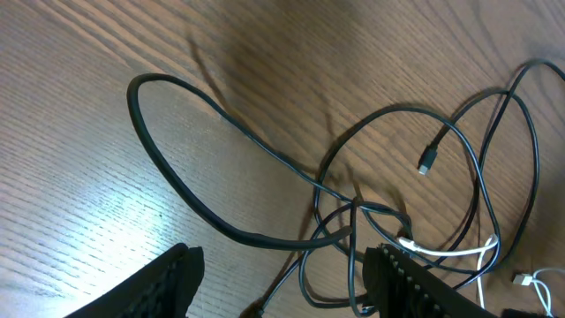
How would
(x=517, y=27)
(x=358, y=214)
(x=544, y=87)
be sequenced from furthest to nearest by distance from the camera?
(x=544, y=87) > (x=517, y=27) > (x=358, y=214)

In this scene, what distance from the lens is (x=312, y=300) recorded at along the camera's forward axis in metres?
0.28

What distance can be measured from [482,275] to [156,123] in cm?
39.9

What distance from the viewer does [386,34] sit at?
0.27 m

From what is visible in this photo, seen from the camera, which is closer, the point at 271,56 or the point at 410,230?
the point at 271,56

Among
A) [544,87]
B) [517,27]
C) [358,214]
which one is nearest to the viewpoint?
[358,214]

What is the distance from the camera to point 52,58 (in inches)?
8.02

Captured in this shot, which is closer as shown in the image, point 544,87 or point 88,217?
point 88,217

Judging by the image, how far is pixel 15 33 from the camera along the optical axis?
196 mm

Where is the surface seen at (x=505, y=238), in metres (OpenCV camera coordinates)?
(0.272, 0.098, 0.350)

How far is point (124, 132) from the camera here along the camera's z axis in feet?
0.73

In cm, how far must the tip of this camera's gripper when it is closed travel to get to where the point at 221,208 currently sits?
16.4

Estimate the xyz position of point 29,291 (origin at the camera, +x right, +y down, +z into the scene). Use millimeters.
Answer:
(-196, 102, 219)

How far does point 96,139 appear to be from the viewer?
0.22 meters

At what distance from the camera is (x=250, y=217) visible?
0.26 m

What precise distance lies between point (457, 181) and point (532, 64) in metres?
0.16

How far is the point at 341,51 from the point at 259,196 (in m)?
0.15

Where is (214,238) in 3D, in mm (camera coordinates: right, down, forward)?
(-61, 70, 252)

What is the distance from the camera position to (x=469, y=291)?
1.128ft

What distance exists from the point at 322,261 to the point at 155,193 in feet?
0.55

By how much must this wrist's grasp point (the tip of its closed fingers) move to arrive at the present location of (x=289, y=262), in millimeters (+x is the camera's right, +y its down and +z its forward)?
(5, 65, 179)

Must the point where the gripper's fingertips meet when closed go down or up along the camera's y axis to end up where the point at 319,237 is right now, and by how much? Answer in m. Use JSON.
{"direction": "down", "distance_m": 0.042}

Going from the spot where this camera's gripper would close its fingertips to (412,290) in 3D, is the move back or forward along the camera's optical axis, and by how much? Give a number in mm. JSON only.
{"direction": "back", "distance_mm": 24}

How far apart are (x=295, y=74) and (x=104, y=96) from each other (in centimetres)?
15.3

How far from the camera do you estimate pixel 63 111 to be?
210 millimetres

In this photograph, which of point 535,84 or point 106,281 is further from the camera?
point 535,84

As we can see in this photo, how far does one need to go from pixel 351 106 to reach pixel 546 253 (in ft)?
1.13
